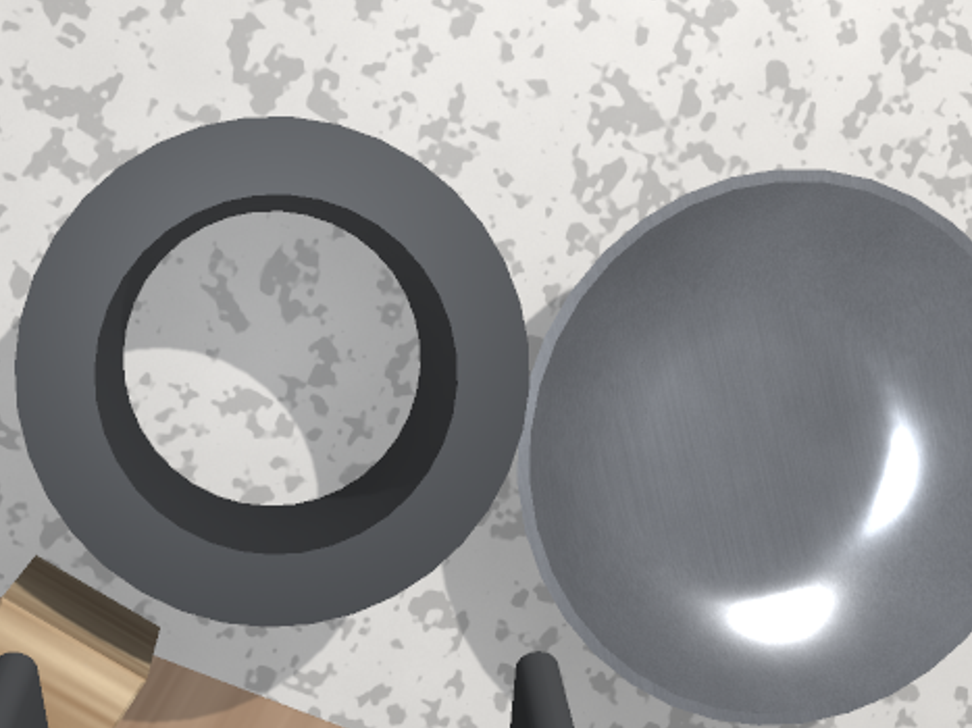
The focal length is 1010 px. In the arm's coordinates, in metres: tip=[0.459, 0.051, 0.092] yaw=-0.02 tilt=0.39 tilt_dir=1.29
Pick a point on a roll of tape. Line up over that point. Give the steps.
Roll of tape: pixel (336, 529)
Going straight down, the gripper lands at: (264, 501)
Gap right in the picture: about 0.015 m
Gap up in the picture: about 0.000 m
Picture right, in the arm's axes = (cos(yaw), sin(yaw)) = (cos(-0.02), sin(-0.02)) = (1.000, -0.020)
Picture up, in the arm's axes = (-sin(yaw), cos(yaw)) = (0.020, 1.000)
Move = gap right * picture right + gap up * picture up = 0.015 * (1.000, -0.020) + 0.000 * (0.020, 1.000) = (0.015, 0.000) m
New position = tip + move = (0.459, 0.051) + (0.015, 0.000) = (0.474, 0.051) m
Distance to move = sqrt(0.015^2 + 0.000^2) = 0.015 m
Lined up to begin with (within 0.02 m)? 0.015 < 0.02, so yes
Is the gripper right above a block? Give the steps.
Block: pixel (73, 664)
Going straight down, the gripper lands at: (264, 501)
Gap right in the picture: about -0.043 m
Gap up in the picture: about -0.028 m
Picture right, in the arm's axes = (cos(yaw), sin(yaw)) = (cos(-0.02), sin(-0.02)) = (1.000, -0.020)
Picture up, in the arm's axes = (-sin(yaw), cos(yaw)) = (0.020, 1.000)
Move = gap right * picture right + gap up * picture up = -0.043 * (1.000, -0.020) + (-0.028) * (0.020, 1.000) = (-0.044, -0.027) m
New position = tip + move = (0.459, 0.051) + (-0.044, -0.027) = (0.415, 0.024) m
Distance to move = sqrt((-0.044)^2 + (-0.027)^2) = 0.052 m
Lined up (within 0.02 m)? 0.052 >= 0.02, so no
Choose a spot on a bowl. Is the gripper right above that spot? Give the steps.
Bowl: pixel (781, 448)
Going straight down, the gripper lands at: (264, 501)
Gap right in the picture: about 0.139 m
Gap up in the picture: about 0.012 m
Picture right, in the arm's axes = (cos(yaw), sin(yaw)) = (cos(-0.02), sin(-0.02)) = (1.000, -0.020)
Picture up, in the arm's axes = (-sin(yaw), cos(yaw)) = (0.020, 1.000)
Move = gap right * picture right + gap up * picture up = 0.139 * (1.000, -0.020) + 0.012 * (0.020, 1.000) = (0.139, 0.009) m
New position = tip + move = (0.459, 0.051) + (0.139, 0.009) = (0.598, 0.060) m
Distance to move = sqrt(0.139^2 + 0.009^2) = 0.139 m
Lined up (within 0.02 m)? 0.139 >= 0.02, so no
